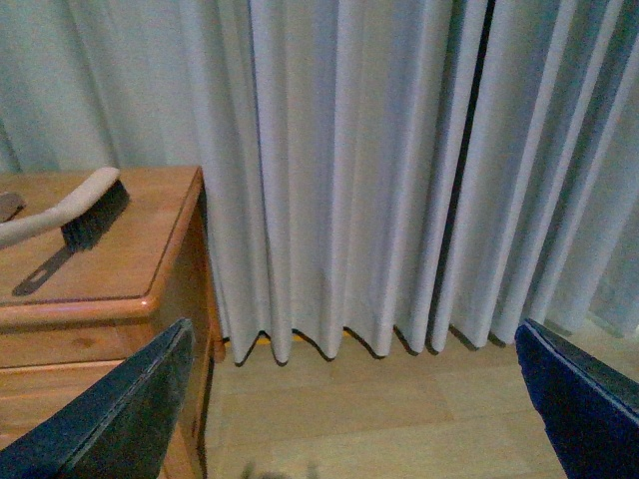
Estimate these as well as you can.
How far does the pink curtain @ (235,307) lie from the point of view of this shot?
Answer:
No pink curtain visible
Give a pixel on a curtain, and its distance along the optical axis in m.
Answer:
(378,170), 0.794 m
